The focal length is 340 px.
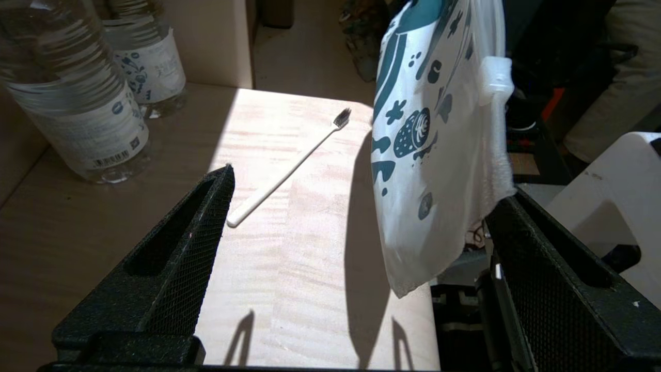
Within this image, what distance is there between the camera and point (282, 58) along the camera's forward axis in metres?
1.588

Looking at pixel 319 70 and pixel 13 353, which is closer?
pixel 13 353

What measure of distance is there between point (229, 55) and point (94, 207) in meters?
0.199

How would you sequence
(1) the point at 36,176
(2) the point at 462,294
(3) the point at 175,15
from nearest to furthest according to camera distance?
(1) the point at 36,176 → (3) the point at 175,15 → (2) the point at 462,294

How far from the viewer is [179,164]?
315 mm

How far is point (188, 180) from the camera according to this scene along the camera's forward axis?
30.6cm

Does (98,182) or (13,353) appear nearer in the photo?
(13,353)

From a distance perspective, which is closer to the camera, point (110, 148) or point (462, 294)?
point (110, 148)

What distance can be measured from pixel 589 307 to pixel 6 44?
11.45 inches

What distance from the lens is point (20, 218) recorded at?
0.874ft

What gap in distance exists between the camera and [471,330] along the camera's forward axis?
2.630 ft

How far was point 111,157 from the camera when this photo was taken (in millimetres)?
269

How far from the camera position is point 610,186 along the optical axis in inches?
11.92

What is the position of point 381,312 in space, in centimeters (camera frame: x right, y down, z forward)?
(3.6, 9.2, 25.4)

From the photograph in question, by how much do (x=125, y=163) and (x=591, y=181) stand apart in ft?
1.412

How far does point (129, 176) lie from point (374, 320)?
0.243m

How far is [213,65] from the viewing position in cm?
36.9

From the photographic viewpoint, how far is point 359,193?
1.045 feet

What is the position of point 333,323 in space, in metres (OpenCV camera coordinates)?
(0.000, 0.097, 0.245)

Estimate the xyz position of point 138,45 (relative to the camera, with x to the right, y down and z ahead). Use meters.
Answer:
(-0.167, -0.123, 0.284)

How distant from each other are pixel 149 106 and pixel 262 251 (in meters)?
0.193

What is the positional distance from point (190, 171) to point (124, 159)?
0.054m

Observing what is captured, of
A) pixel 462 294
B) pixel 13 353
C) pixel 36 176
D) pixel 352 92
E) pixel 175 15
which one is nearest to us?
pixel 13 353
